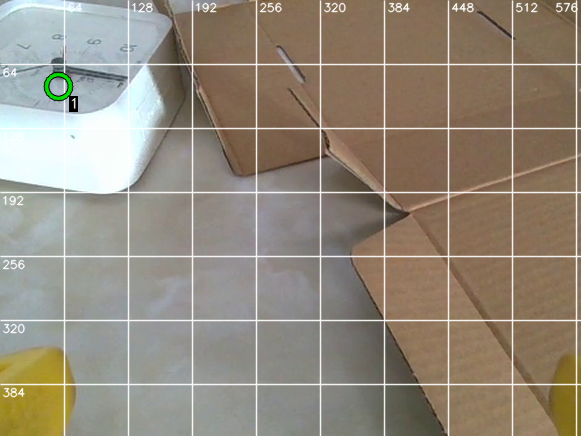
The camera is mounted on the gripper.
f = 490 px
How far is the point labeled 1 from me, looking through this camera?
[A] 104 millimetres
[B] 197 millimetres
B
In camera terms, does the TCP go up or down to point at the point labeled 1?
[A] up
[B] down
A
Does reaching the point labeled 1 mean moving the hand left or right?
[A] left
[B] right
A
